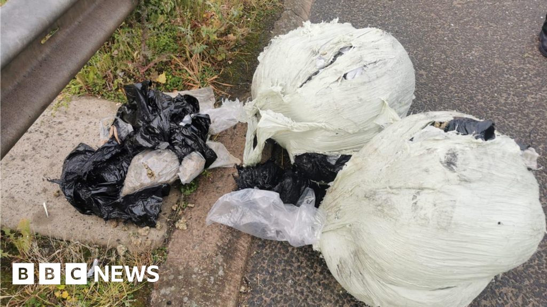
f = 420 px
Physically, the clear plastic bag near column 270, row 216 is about 0.5 m in length.
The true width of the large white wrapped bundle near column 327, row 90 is 0.7 m.
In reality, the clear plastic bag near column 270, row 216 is 0.2 m wide.
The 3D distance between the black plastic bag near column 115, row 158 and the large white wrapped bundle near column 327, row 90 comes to 1.0 m.
